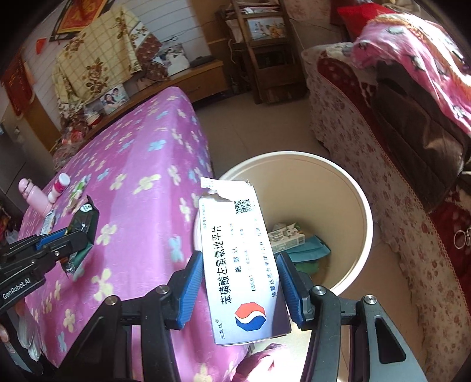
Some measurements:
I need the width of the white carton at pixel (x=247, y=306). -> A grasp on the white carton at pixel (x=247, y=306) requires a jaw opening of about 1.7 inches.
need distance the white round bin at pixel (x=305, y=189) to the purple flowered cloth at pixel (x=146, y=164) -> The Euclidean distance from the white round bin at pixel (x=305, y=189) to the purple flowered cloth at pixel (x=146, y=164) measures 11.6 inches.
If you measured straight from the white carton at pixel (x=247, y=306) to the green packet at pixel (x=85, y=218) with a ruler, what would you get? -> A string stretched from the white carton at pixel (x=247, y=306) to the green packet at pixel (x=85, y=218) would measure 6.3 inches.
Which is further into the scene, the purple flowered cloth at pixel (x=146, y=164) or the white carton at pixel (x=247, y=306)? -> Depth comparison of the purple flowered cloth at pixel (x=146, y=164) and the white carton at pixel (x=247, y=306): the farther is the purple flowered cloth.
